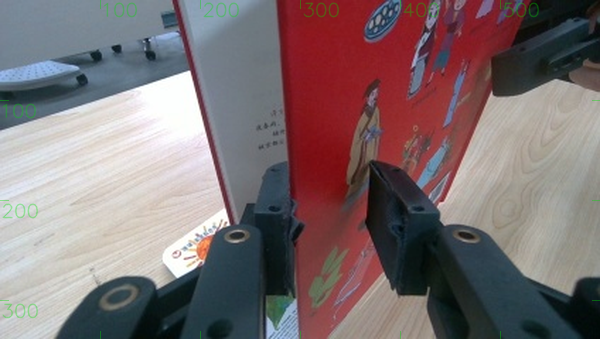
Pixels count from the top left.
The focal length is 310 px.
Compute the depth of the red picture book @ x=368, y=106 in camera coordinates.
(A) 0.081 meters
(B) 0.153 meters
(A)
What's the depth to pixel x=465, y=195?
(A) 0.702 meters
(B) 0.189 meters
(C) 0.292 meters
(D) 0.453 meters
(C)
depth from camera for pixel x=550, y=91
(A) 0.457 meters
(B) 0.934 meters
(A)
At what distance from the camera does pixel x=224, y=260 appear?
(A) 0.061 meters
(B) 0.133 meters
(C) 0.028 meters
(A)
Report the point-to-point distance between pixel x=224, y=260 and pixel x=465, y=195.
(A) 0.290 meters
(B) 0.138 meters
(A)
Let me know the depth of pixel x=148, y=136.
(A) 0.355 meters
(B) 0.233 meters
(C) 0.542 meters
(A)
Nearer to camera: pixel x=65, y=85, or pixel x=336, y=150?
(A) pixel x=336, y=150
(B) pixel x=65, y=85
(A)
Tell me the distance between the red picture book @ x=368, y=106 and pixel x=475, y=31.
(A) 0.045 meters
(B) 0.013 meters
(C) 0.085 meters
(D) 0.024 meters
(C)
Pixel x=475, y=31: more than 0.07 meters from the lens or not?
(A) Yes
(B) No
(A)
